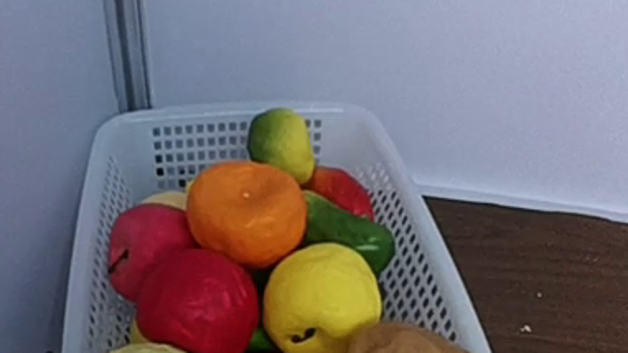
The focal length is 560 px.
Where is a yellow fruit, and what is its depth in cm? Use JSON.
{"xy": [322, 297], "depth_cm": 32.5}
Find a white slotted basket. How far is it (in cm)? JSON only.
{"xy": [147, 152], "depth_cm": 51.2}
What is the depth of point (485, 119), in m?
0.551
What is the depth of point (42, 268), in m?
0.416
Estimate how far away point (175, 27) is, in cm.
52.9
